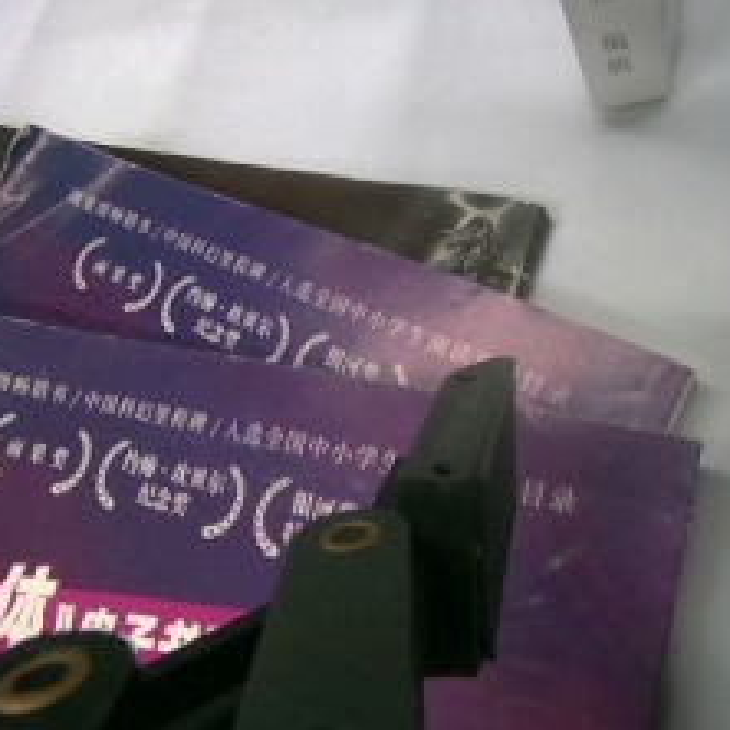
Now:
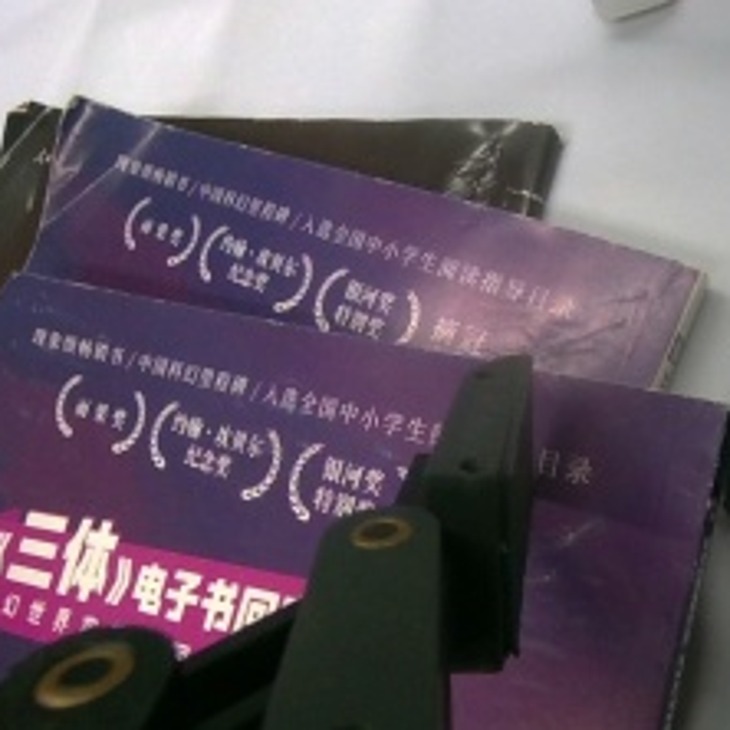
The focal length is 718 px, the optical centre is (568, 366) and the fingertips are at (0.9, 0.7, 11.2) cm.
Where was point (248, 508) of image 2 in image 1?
[209, 546]
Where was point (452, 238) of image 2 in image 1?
[440, 313]
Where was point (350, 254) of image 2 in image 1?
[331, 320]
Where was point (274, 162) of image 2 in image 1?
[249, 215]
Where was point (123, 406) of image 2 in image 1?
[64, 445]
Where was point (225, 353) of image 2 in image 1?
[182, 389]
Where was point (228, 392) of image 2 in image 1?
[186, 429]
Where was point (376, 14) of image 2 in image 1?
[357, 69]
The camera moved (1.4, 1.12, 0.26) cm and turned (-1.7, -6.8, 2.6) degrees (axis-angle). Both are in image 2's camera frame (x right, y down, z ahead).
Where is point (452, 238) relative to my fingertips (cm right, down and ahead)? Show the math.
In image 1: (440, 313)
Lens distortion: small
Without the rotation = (440, 313) rotated by (1.7, 6.8, -2.6) degrees = (524, 296)
Parallax in x = 524 - 452 = 72 px
Pixels from centre = 524 - 568 = -44 px
Depth = (focal length * move right - pixels from centre * move ahead) / parallax = (718 * 1.4 - (-44) * 0.26) / 72 = (1005.2 - (-11.44)) / 72 = 1016.64 / 72 = 14.1 cm
Right of the camera = (x - centre x) * depth / focal length = (452 - 568) * 14.1 / 718 = -2.3 cm
Down from the camera = (y - centre y) * depth / focal length = (238 - 366) * 14.1 / 718 = -2.5 cm
From the fingertips = (right, down, depth) - fingertips = (-2.3, -2.5, 14.1) - (0.9, 0.7, 11.2) = (-3.2, -3.2, 2.9) cm
Between the fingers? no
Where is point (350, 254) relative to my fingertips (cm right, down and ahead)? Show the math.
In image 1: (331, 320)
Lens distortion: small
Without the rotation = (331, 320) rotated by (1.7, 6.8, -2.6) degrees = (420, 309)
Parallax in x = 420 - 350 = 70 px
Pixels from centre = 420 - 568 = -148 px
Depth = (focal length * move right - pixels from centre * move ahead) / parallax = (718 * 1.4 - (-148) * 0.26) / 70 = (1005.2 - (-38.48)) / 70 = 1043.68 / 70 = 14.9 cm
Right of the camera = (x - centre x) * depth / focal length = (350 - 568) * 14.9 / 718 = -4.5 cm
Down from the camera = (y - centre y) * depth / focal length = (254 - 366) * 14.9 / 718 = -2.3 cm
From the fingertips = (right, down, depth) - fingertips = (-4.5, -2.3, 14.9) - (0.9, 0.7, 11.2) = (-5.4, -3.0, 3.7) cm
Between the fingers? no
